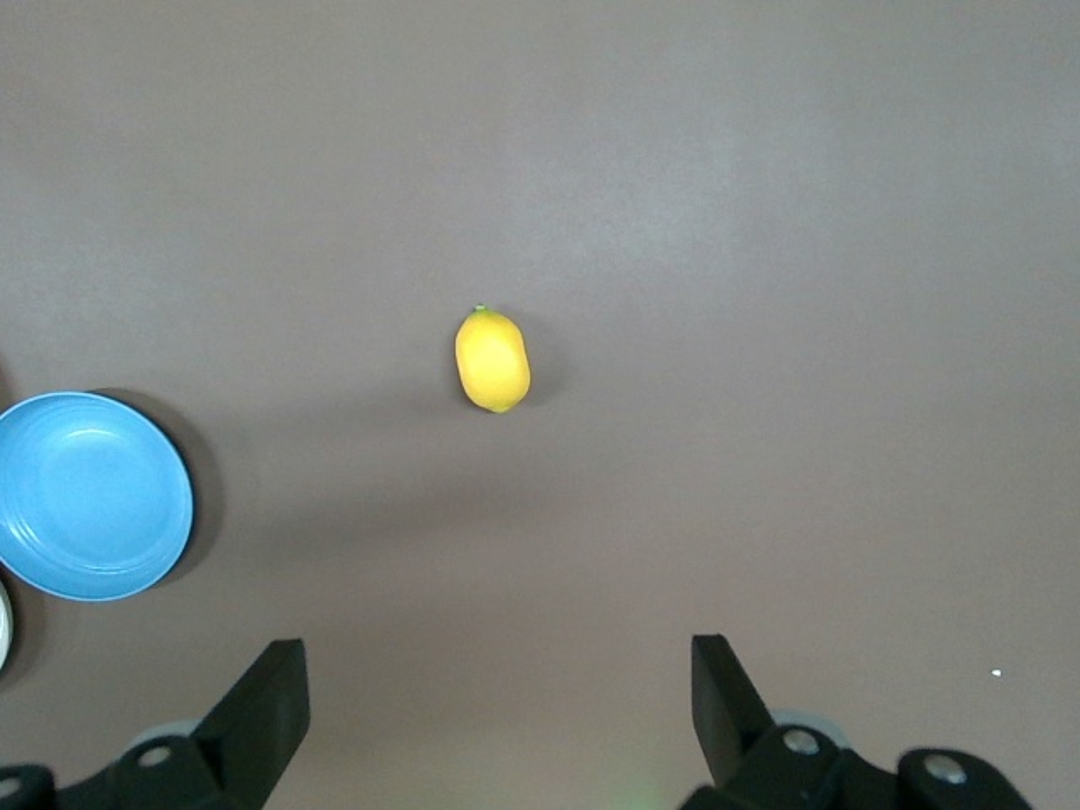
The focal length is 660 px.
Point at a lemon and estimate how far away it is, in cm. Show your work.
Pixel: (490, 346)
Opposite edges: (481, 304), (502, 412)
Apparent size = sqrt((502 - 481)^2 + (412 - 304)^2) = 110 px
Physical size: about 9.5 cm
Depth = focal length * physical size / apparent size = 660 * 9.5 / 110 = 57.0 cm
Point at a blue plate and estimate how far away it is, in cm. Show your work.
Pixel: (95, 485)
Opposite edges: (97, 395), (97, 599)
Apparent size = 599 - 395 = 204 px
Physical size: about 19.3 cm
Depth = focal length * physical size / apparent size = 660 * 19.3 / 204 = 62.4 cm
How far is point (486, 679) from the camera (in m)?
0.647
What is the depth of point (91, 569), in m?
0.610
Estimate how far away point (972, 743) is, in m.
0.663
